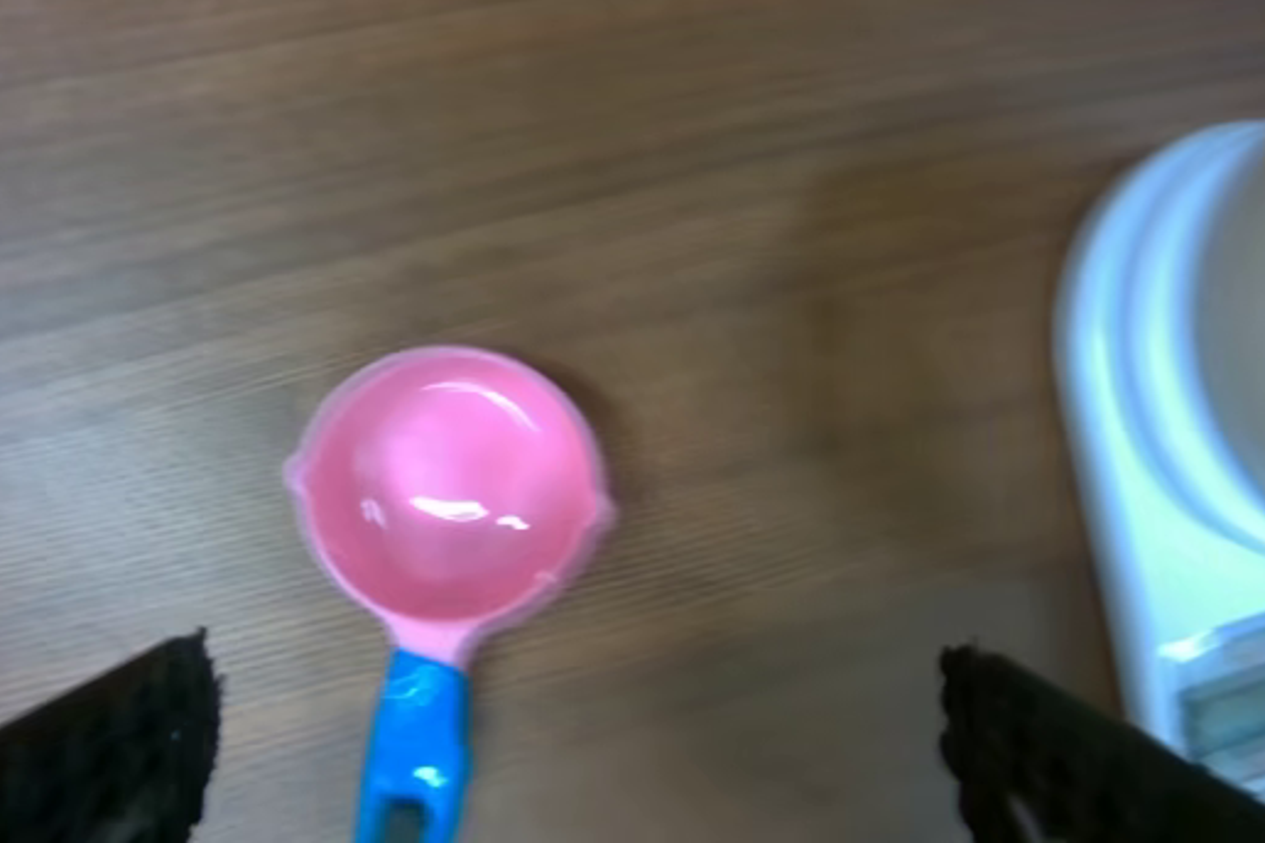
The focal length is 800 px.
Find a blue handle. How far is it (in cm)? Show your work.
Pixel: (417, 753)
Opposite edges: (372, 744), (468, 763)
Size in pixels = sqrt((468 - 372)^2 + (763 - 744)^2) = 98 px
True size ≈ 2.6 cm
Depth = focal length * true size / size in pixels = 800 * 2.6 / 98 = 21.2 cm
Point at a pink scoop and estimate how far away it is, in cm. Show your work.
Pixel: (444, 483)
Opposite edges: (347, 382), (551, 594)
Size in pixels = sqrt((551 - 347)^2 + (594 - 382)^2) = 294 px
True size ≈ 7.4 cm
Depth = focal length * true size / size in pixels = 800 * 7.4 / 294 = 20.1 cm
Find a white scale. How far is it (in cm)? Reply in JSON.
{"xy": [1241, 608], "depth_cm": 25.0}
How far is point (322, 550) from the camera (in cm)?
19.2
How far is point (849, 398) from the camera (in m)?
0.256
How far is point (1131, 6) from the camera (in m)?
0.281
